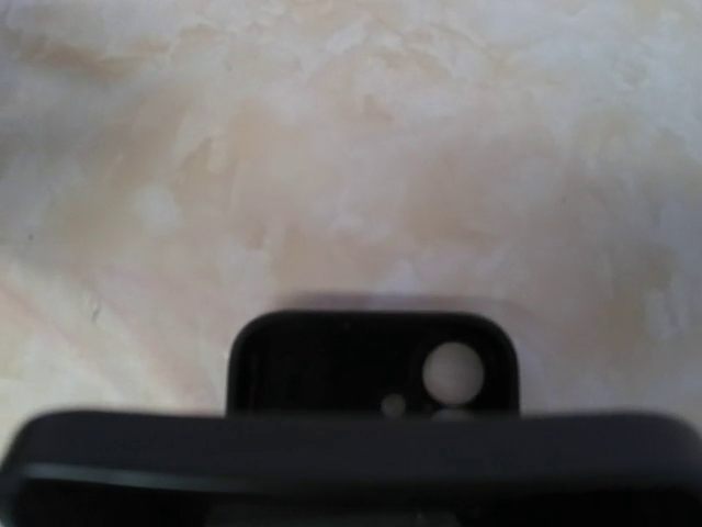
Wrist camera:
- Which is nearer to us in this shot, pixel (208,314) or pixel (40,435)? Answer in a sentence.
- Depth-wise, of pixel (208,314) and pixel (40,435), the nearer is pixel (40,435).
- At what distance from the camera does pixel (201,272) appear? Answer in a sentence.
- The depth of pixel (201,272) is 16.2 centimetres.
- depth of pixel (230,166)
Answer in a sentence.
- Measured from the camera, pixel (230,166) is 16.7 centimetres away.
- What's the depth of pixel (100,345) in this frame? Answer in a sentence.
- The estimated depth of pixel (100,345) from the camera is 16.0 centimetres.
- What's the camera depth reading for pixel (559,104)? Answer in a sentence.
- The estimated depth of pixel (559,104) from the camera is 16.2 centimetres.
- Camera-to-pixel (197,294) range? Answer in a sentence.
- Pixel (197,294) lies at roughly 16.0 centimetres from the camera.
